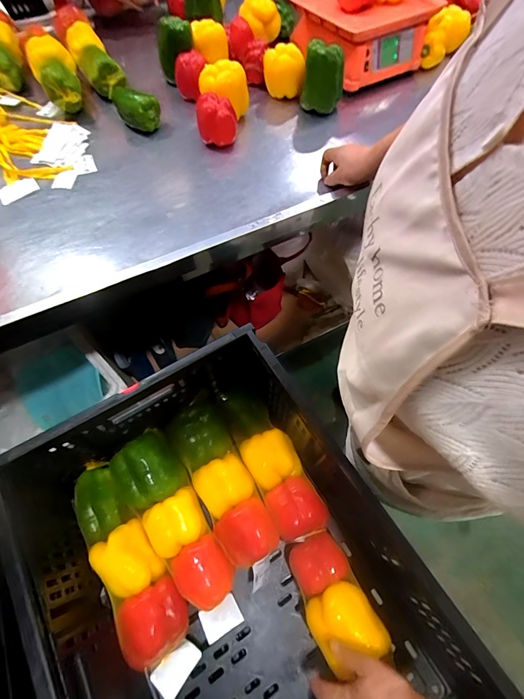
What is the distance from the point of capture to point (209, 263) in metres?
0.590

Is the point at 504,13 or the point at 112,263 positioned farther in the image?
the point at 112,263

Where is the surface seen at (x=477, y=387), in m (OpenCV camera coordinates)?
(0.112, 0.020, 0.171)

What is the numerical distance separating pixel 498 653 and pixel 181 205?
56.78 inches

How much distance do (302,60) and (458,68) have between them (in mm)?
714

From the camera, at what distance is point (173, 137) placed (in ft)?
2.375

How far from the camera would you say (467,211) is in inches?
7.06

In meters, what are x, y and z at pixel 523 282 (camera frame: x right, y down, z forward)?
(0.117, -0.030, 0.147)

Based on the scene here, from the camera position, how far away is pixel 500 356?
0.160m

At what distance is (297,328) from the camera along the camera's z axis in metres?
1.143

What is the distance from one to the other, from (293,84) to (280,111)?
6.9 centimetres

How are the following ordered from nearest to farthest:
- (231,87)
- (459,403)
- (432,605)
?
(459,403) → (432,605) → (231,87)

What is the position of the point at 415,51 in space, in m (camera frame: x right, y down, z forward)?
(0.375, -0.729, 0.804)

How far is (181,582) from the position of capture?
481mm

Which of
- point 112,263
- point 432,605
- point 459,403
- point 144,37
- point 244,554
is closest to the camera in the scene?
point 459,403

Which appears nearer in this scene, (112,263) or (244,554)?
(244,554)

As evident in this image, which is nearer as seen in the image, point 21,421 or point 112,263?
point 112,263

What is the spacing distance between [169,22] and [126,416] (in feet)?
2.732

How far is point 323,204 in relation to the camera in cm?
59.8

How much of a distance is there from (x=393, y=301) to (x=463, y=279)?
0.050m

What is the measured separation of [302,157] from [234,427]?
570 mm

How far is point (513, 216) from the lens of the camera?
0.510 ft

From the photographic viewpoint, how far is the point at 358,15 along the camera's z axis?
730 millimetres
